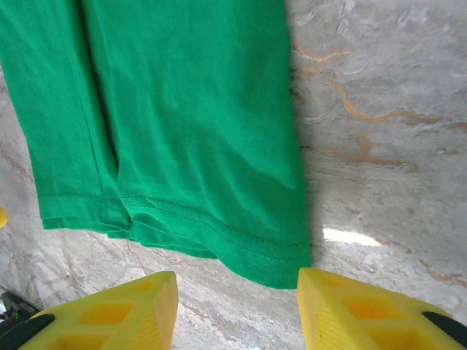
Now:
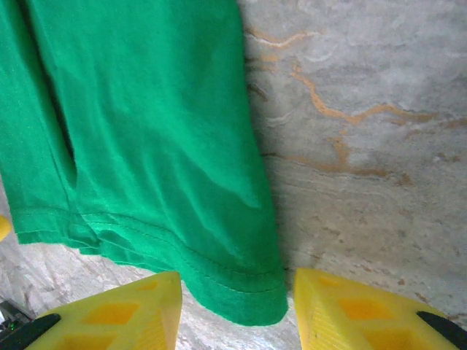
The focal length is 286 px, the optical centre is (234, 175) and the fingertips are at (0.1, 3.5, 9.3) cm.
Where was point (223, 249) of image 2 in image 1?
[261, 224]
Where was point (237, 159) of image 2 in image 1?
[281, 148]
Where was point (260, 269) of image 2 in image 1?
[294, 240]
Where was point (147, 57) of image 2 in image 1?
[202, 63]
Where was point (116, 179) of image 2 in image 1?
[158, 167]
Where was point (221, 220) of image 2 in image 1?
[260, 200]
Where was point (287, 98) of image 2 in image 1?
[322, 101]
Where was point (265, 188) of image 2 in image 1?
[301, 174]
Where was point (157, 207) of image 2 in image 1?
[195, 192]
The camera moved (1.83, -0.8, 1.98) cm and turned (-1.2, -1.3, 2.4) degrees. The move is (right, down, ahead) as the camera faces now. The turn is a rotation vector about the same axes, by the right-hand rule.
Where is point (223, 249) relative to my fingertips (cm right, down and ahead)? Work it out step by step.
Match in image 1: (261, 224)
Lens distortion: small
With the camera's turn undone = (261, 224) rotated by (1.2, 1.3, -2.4) degrees = (269, 217)
Disparity in x = 269 - 223 = 46 px
Pixels from centre = 269 - 234 = 35 px
Depth = (focal length * move right - pixels from centre * move ahead) / disparity = (286 * 1.83 - 35 * 1.98) / 46 = (523.38 - 69.3) / 46 = 454.08 / 46 = 9.9 cm
Right of the camera = (x - centre x) * depth / focal length = (223 - 234) * 9.9 / 286 = -0.4 cm
Down from the camera = (y - centre y) * depth / focal length = (249 - 175) * 9.9 / 286 = 2.6 cm
Offset = (right, down, depth) - fingertips = (-0.4, 2.6, 9.9) - (0.1, 3.5, 9.3) = (-0.5, -0.9, 0.6) cm
If I closed now, would that point be between the fingertips? maybe
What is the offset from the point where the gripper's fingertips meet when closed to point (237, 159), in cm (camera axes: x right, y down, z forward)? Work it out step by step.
Match in image 1: (281, 148)
Lens distortion: small
With the camera's turn undone = (281, 148) rotated by (1.2, 1.3, -2.4) degrees = (286, 140)
Disparity in x = 286 - 237 = 49 px
Pixels from centre = 286 - 234 = 52 px
Depth = (focal length * move right - pixels from centre * move ahead) / disparity = (286 * 1.83 - 52 * 1.98) / 49 = (523.38 - 102.96) / 49 = 420.42 / 49 = 8.6 cm
Right of the camera = (x - centre x) * depth / focal length = (237 - 234) * 8.6 / 286 = 0.1 cm
Down from the camera = (y - centre y) * depth / focal length = (159 - 175) * 8.6 / 286 = -0.5 cm
Offset = (right, down, depth) - fingertips = (0.1, -0.5, 8.6) - (0.1, 3.5, 9.3) = (0.0, -4.0, -0.7) cm
If I closed now, would that point be between the fingertips? no
